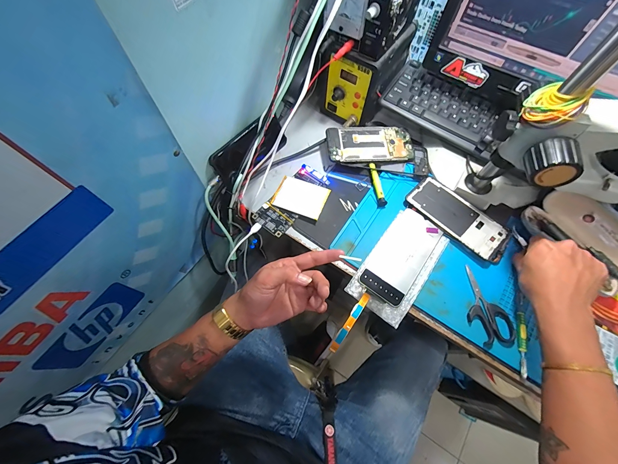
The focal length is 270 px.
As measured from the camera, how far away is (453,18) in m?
0.411

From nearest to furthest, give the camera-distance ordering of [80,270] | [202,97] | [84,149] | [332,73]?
[84,149] < [80,270] < [202,97] < [332,73]

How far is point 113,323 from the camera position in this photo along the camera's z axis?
436 mm

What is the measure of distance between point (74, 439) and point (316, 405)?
13.82 inches

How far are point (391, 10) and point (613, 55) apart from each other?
24.4cm

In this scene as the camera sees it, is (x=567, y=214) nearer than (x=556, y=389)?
No

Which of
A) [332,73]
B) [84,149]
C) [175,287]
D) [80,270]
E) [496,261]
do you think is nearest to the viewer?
[84,149]

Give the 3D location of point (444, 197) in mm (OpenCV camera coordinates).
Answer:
(232, -60, 465)

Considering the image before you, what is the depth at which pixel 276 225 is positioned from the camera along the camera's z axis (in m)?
0.447

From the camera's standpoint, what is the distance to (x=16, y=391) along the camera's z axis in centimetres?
34.3

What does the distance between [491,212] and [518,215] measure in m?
0.044

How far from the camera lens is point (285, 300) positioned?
1.242 ft

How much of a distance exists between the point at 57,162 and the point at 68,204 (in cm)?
5.5

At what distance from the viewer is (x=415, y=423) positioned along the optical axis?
0.486m

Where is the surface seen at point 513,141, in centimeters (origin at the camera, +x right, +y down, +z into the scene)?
(27.6, -12.2, 36.5)

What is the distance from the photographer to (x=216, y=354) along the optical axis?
38.6cm

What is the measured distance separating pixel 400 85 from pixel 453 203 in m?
0.244

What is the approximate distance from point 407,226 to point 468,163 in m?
0.161

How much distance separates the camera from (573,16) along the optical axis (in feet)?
1.128

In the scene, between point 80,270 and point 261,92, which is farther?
point 261,92

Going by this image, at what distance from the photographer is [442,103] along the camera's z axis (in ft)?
1.617

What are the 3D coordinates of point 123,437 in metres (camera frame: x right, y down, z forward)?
(-0.209, 0.232, 0.306)

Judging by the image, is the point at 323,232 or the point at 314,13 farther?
the point at 323,232
